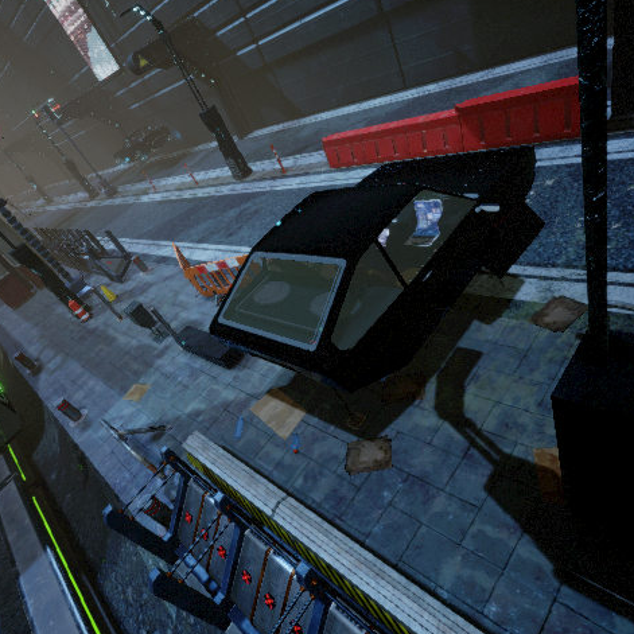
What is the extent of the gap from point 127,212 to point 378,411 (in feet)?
64.8

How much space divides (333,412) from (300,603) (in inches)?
105

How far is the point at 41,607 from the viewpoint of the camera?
5.84 meters

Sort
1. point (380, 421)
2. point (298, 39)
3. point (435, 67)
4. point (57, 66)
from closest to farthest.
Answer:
point (380, 421)
point (435, 67)
point (298, 39)
point (57, 66)

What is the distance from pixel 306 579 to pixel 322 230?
10.4ft

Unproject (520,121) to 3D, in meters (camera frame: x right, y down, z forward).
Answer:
(3.97, -3.77, 8.98)

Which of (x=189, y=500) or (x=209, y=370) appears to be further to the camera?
(x=209, y=370)

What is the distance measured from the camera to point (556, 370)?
4943mm

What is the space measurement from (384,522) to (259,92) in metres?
20.1

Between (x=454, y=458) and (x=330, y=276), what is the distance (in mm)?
2645

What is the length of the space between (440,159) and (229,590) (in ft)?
19.1

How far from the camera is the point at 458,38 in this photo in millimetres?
13626

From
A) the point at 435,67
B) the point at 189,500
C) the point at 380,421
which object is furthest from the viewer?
the point at 435,67

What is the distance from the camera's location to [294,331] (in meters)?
4.36

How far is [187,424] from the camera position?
23.0ft

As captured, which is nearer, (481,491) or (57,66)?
(481,491)

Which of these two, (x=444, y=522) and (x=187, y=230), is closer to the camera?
(x=444, y=522)

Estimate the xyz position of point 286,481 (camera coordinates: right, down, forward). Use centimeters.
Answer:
(-40, 211, 532)

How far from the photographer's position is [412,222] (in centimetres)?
524

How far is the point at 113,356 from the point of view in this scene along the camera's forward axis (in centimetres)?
1017

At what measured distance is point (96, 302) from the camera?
1359 centimetres

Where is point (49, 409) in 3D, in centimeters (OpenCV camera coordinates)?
(-643, 225, 996)

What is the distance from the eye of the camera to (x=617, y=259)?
19.2 ft
